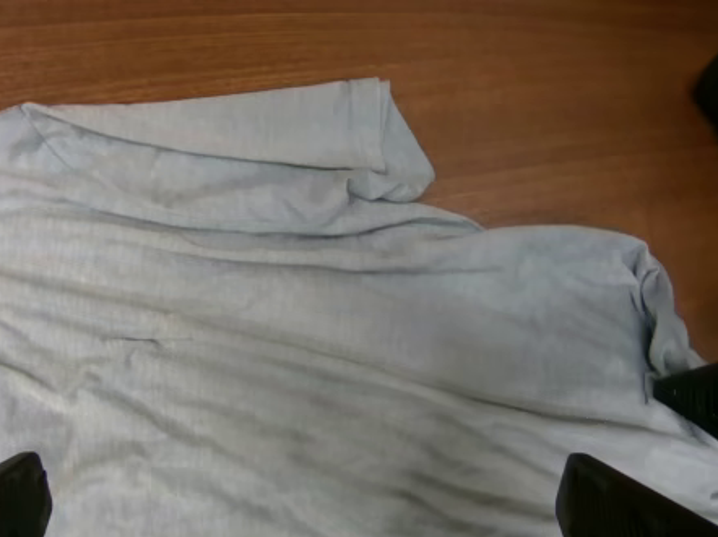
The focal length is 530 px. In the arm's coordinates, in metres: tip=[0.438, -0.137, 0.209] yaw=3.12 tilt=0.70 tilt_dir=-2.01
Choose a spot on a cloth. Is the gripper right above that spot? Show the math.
Cloth: pixel (150, 291)
Where the gripper would land: (178, 413)
Offset right in the image ~ -0.020 m
Offset up in the image ~ 0.070 m
Image right, in the arm's axes = (cos(yaw), sin(yaw)) = (cos(3.12), sin(3.12)) = (-1.000, 0.022)
Image up, in the arm's axes = (-sin(yaw), cos(yaw)) = (-0.022, -1.000)
Move = offset right * image right + offset up * image up = -0.020 * (-1.000, 0.022) + 0.070 * (-0.022, -1.000) = (0.018, -0.070) m
Goal = tip + move = (0.438, -0.137) + (0.018, -0.070) = (0.456, -0.207) m
Distance to move = sqrt(0.018**2 + (-0.070)**2) = 0.072 m
Lined up (within 0.02 m)? 0.072 >= 0.02, so no
